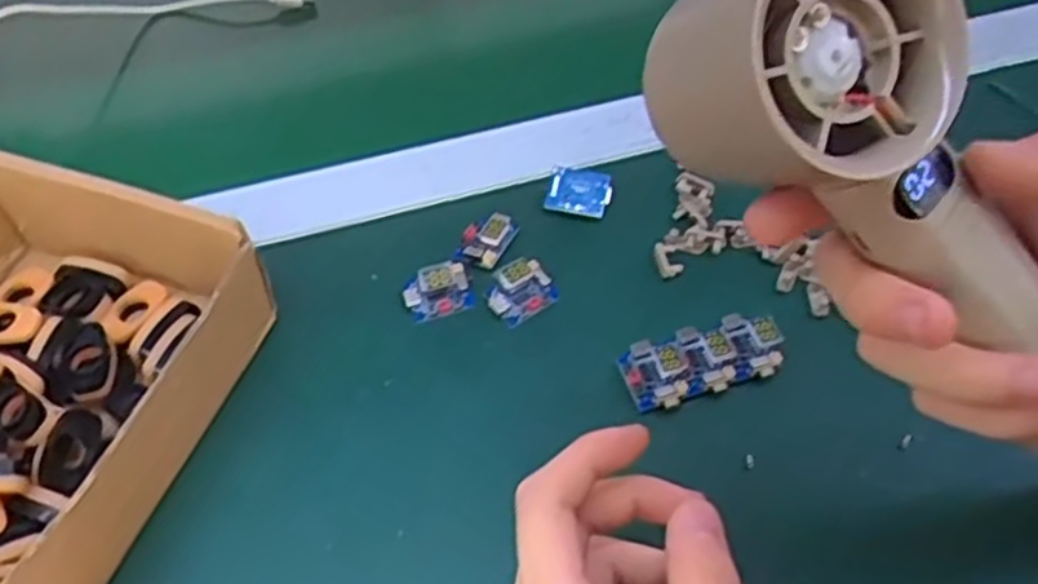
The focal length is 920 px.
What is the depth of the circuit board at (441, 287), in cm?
42.0
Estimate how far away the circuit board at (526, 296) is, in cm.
42.2
